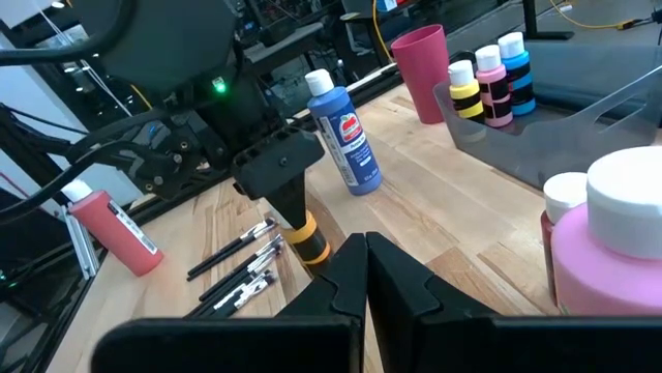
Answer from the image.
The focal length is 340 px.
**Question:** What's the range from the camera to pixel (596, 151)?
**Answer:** Roughly 29.0 centimeters

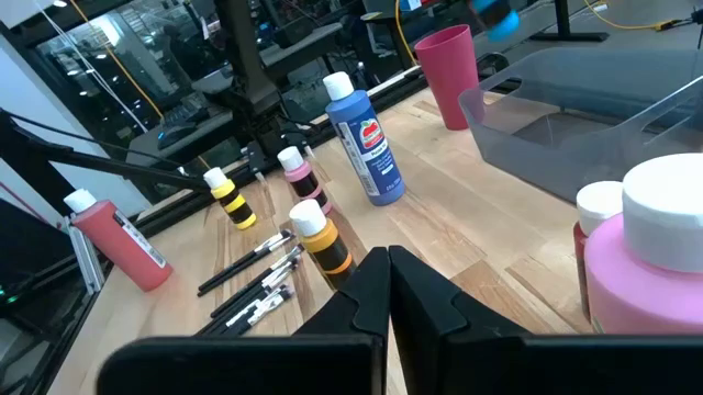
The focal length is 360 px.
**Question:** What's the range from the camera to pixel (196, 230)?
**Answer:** Roughly 62.3 centimeters

